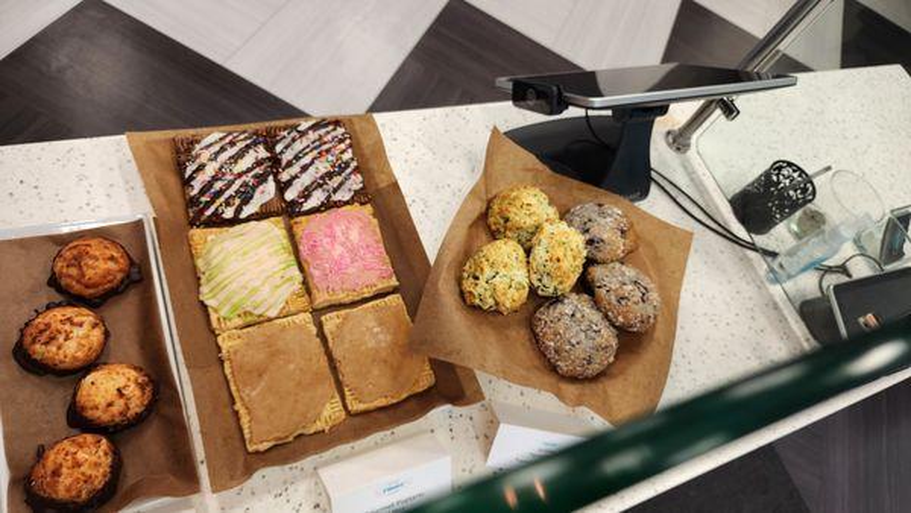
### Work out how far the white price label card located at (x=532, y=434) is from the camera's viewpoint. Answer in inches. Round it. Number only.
25

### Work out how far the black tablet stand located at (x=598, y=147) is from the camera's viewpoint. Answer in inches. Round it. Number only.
33

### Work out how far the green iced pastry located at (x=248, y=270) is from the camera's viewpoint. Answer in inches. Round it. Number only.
28

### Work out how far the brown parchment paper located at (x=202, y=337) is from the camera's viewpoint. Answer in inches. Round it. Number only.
27

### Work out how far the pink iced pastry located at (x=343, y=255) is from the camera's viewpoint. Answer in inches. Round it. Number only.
30

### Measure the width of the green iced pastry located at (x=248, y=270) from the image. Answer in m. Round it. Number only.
0.10

